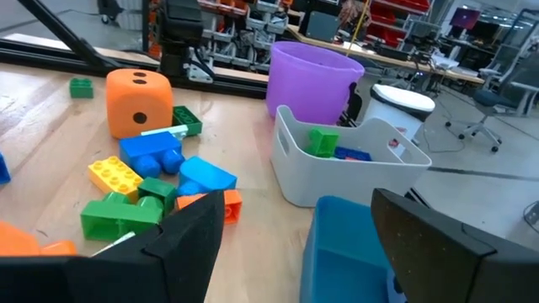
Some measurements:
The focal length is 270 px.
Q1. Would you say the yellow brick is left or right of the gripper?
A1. left

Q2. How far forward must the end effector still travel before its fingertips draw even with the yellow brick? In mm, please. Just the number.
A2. 164

